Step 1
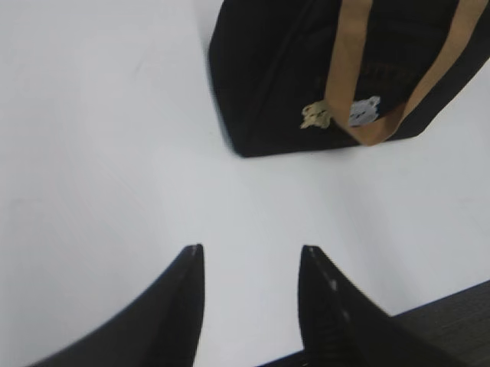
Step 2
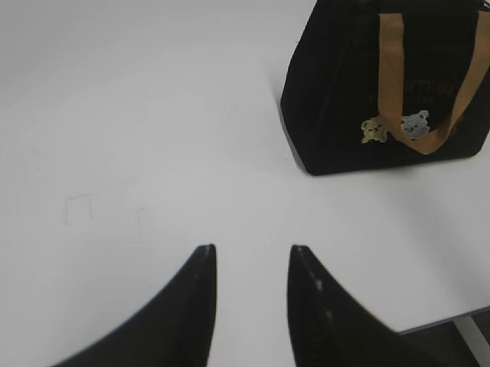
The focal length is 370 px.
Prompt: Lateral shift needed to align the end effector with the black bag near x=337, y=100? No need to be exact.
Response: Maybe 8 cm right.

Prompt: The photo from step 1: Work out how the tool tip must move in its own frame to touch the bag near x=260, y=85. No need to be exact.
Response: The bag near x=260, y=85 is 1 cm right, 4 cm up and 19 cm forward.

